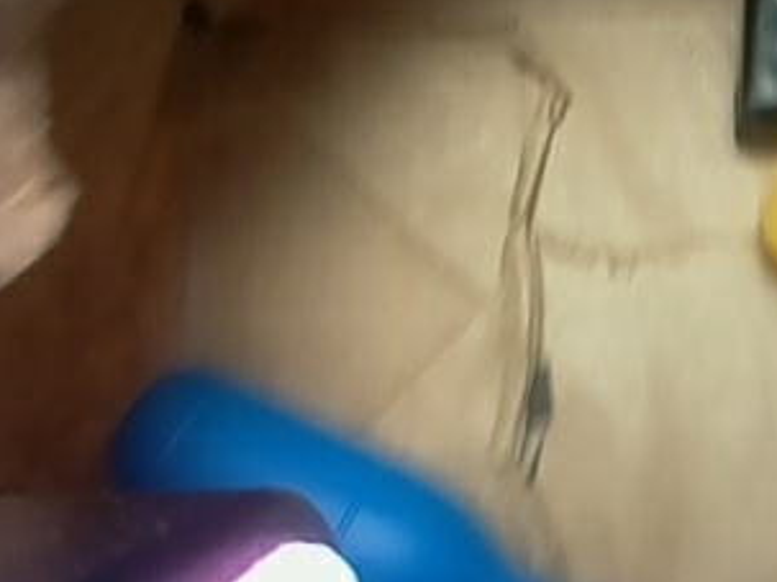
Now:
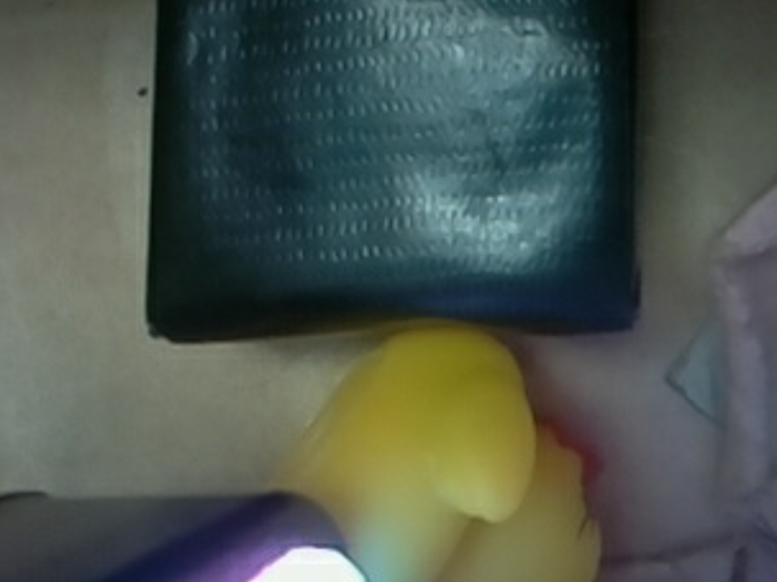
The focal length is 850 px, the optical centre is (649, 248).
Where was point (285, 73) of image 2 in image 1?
out of view
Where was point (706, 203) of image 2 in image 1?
out of view
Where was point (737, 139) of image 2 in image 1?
out of view
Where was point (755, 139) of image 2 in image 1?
out of view
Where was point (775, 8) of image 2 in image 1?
out of view
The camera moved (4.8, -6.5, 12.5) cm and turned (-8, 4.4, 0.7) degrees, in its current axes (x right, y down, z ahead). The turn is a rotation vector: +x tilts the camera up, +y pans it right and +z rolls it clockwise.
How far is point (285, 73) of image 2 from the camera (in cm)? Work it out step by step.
In image 1: out of view, so can't triangulate
Depth by eye: about 7.0 cm
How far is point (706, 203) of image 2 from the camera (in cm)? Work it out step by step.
In image 1: out of view, so can't triangulate
Depth by eye: about 9.1 cm
